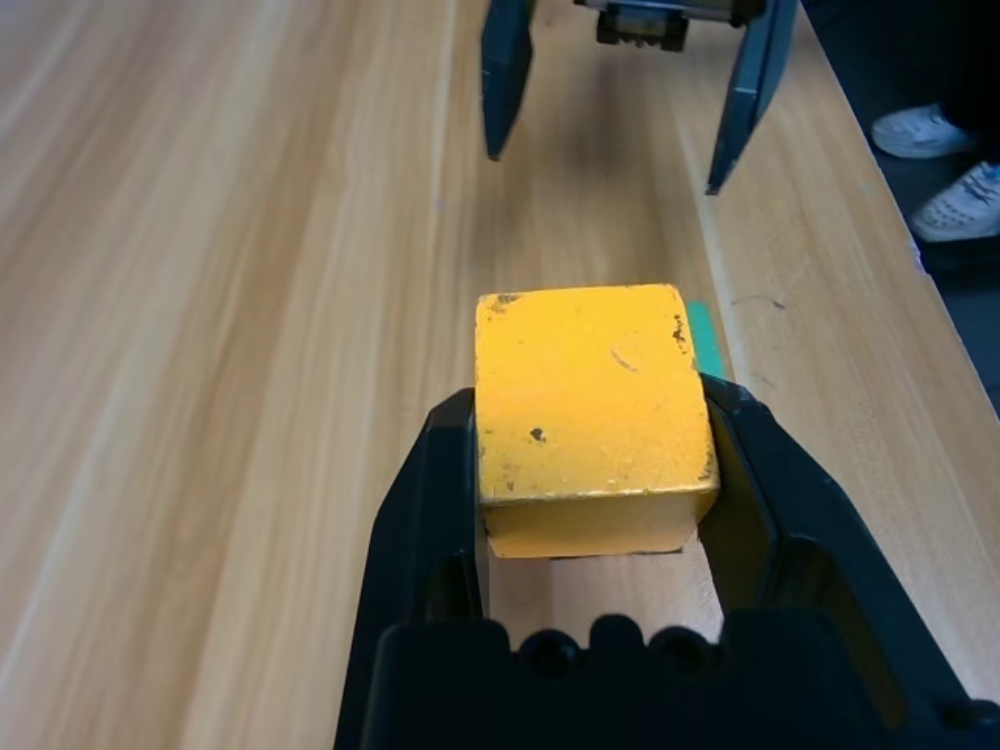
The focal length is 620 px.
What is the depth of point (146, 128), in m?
0.430
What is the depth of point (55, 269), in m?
0.370
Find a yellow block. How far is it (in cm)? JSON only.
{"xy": [589, 416], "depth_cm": 10.7}
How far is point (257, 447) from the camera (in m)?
0.282
